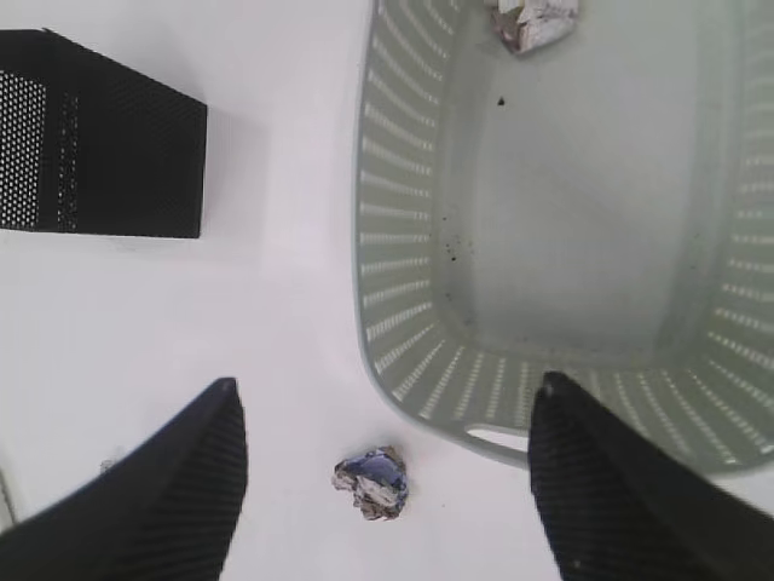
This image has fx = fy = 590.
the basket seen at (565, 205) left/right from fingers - right by 9 cm
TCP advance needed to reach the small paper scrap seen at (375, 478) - 11 cm
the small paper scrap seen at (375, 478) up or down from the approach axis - down
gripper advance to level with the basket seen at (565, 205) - 16 cm
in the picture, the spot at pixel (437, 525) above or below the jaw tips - below
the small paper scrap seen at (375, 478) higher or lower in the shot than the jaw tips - lower
